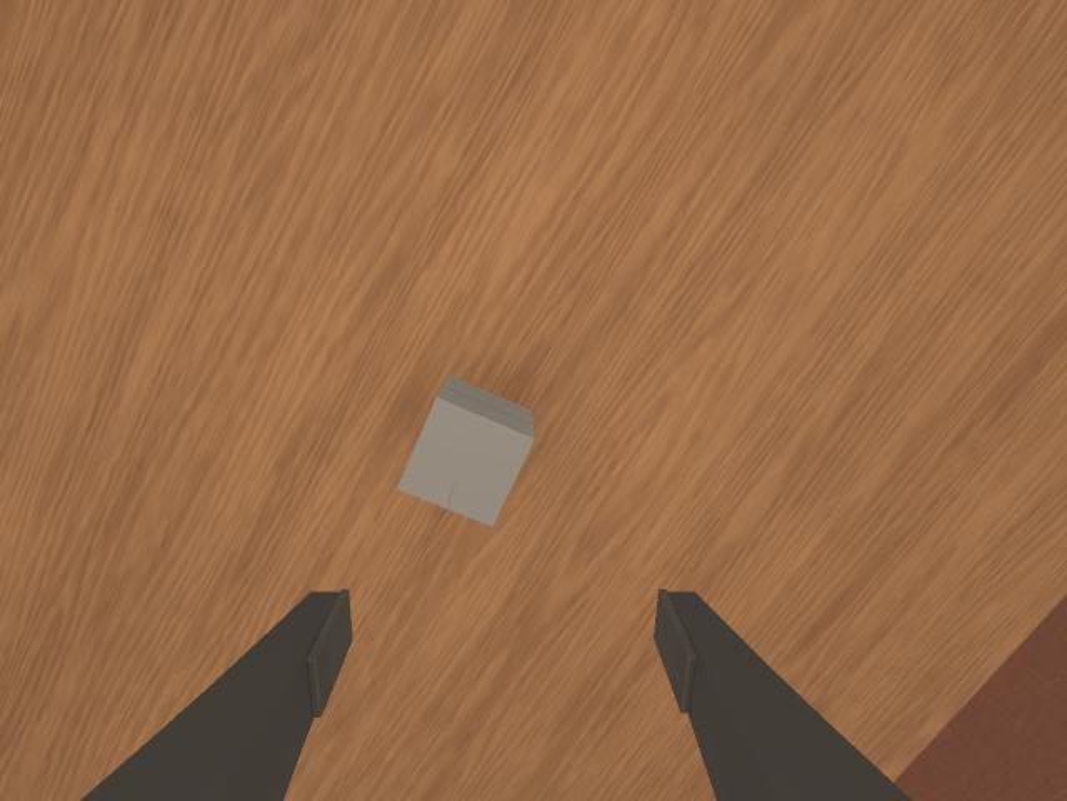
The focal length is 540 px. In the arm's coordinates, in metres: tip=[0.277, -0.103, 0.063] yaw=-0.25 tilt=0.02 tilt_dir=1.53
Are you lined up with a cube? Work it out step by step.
Cube: at (469, 451)
Going straight down, the gripper lands at: (508, 479)
Gap right in the image: about -0.013 m
Gap up in the image: about 0.022 m
Image right, in the arm's axes = (cos(yaw), sin(yaw)) = (cos(-0.25), sin(-0.25)) = (0.969, -0.247)
Image up, in the arm's axes = (-sin(yaw), cos(yaw)) = (0.247, 0.969)
Move = gap right * image right + gap up * image up = -0.013 * (0.969, -0.247) + 0.022 * (0.247, 0.969) = (-0.007, 0.025) m
Target = tip + move = (0.277, -0.103) + (-0.007, 0.025) = (0.270, -0.078) m
Distance to move = sqrt((-0.007)^2 + 0.025^2) = 0.026 m
Lined up (within 0.02 m)? 0.026 >= 0.02, so no
